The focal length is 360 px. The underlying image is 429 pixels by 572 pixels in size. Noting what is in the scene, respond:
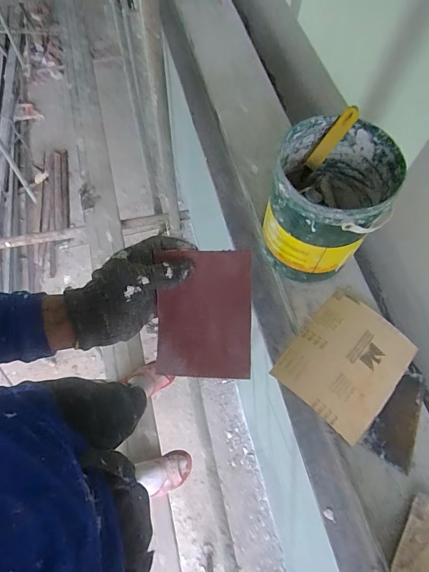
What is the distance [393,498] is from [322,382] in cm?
17.6

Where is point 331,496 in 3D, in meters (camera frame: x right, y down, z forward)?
(0.235, 0.422, 0.721)

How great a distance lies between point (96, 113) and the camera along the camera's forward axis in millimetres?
1914

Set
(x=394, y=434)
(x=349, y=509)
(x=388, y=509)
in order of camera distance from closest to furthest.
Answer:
(x=388, y=509), (x=394, y=434), (x=349, y=509)

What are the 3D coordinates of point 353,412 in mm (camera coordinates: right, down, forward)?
(208, 190, 540)

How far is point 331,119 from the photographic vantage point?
1.739 ft

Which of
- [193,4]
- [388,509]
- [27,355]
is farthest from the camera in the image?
[193,4]

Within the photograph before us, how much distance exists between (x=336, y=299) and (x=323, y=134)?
269 mm

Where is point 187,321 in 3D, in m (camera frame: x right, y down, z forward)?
(-0.030, 0.040, 0.405)

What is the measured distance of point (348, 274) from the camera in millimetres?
641

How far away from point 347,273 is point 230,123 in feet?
1.451

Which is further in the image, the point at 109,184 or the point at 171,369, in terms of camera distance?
the point at 109,184

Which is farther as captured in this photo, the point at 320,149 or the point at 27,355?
the point at 320,149

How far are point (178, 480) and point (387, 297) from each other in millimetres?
914

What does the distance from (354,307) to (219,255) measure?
12.70 inches

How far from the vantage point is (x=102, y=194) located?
177.5 centimetres

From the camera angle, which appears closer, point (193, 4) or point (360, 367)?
point (360, 367)

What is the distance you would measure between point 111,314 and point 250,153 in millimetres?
526

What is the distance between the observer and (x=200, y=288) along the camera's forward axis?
1.336 ft

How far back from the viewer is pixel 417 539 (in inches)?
18.51

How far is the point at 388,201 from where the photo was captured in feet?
1.508

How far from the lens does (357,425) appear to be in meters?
0.535

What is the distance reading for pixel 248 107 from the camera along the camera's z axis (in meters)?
0.788
